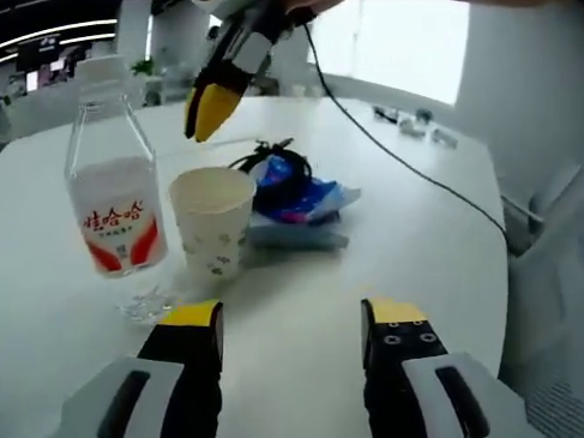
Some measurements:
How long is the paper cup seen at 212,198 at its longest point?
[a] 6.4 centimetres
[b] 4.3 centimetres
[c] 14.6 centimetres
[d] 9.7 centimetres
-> [d] 9.7 centimetres
